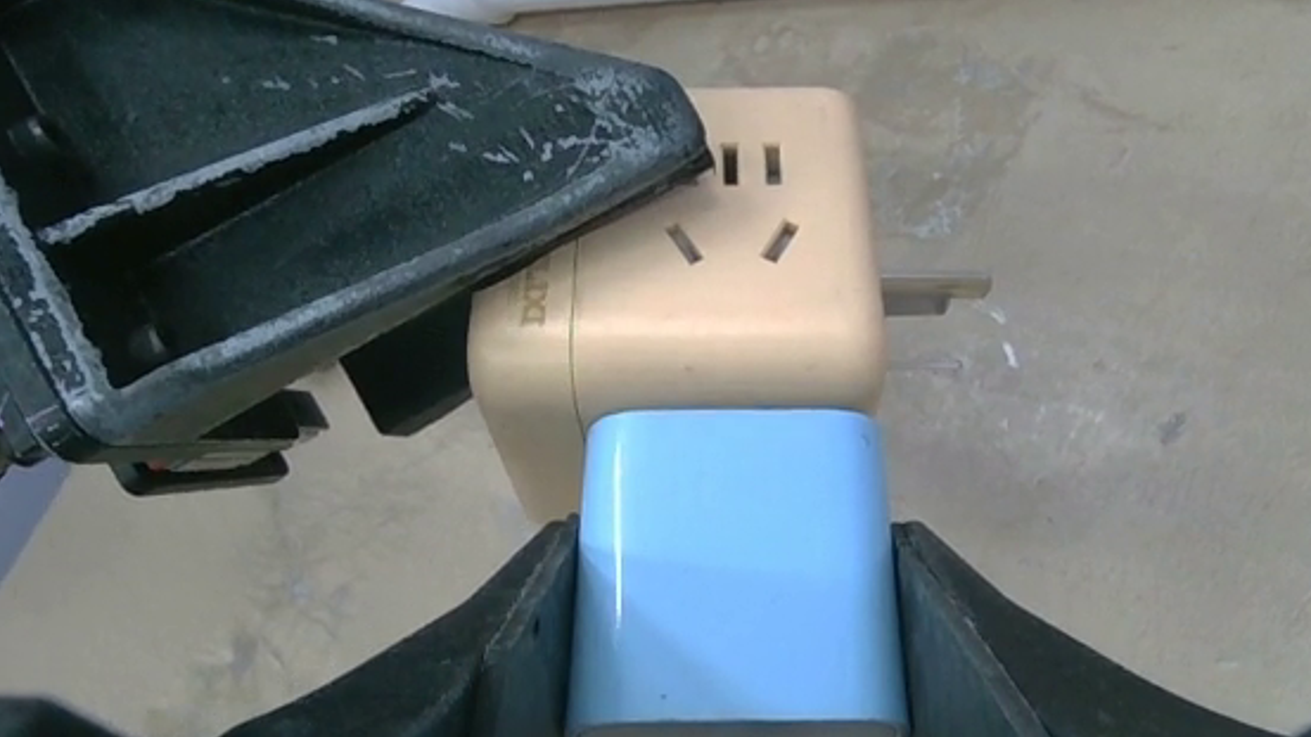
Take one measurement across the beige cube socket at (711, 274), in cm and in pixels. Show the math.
Physical span ≈ 6.1 cm
Opposite edges: (470, 357), (871, 220)
Span in pixels = √((871 − 470)² + (357 − 220)²) = 424 px
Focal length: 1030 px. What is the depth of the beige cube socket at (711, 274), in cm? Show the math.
Depth = focal length × physical span / span in pixels = 1030 × 6.1 / 424 = 14.8 cm
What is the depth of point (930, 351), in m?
0.328
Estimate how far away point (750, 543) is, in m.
0.131
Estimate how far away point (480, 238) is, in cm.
12.9
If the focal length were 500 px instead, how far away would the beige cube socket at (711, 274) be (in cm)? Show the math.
Depth = focal length × physical span / span in pixels = 500 × 6.1 / 424 = 7.2 cm
